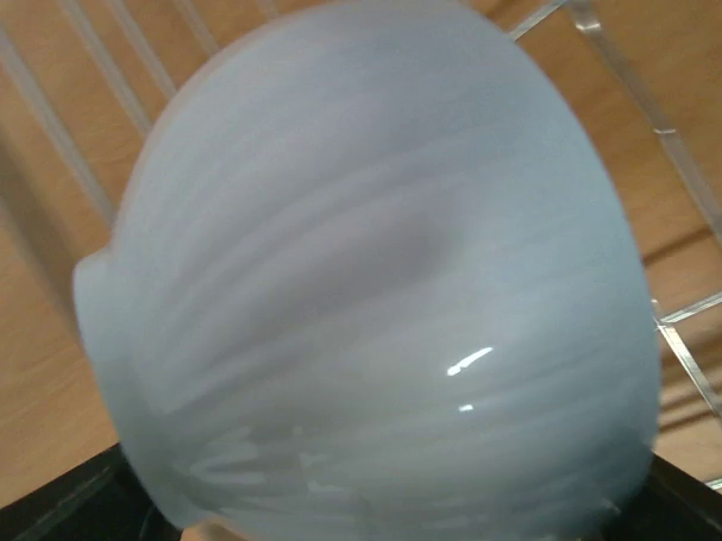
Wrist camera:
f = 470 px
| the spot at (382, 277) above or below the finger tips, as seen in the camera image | above |
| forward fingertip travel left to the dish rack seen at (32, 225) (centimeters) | 20.5 |
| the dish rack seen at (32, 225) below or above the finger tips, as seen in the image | above |
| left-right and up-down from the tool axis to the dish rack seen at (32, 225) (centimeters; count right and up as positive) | (-22.3, -2.4) |
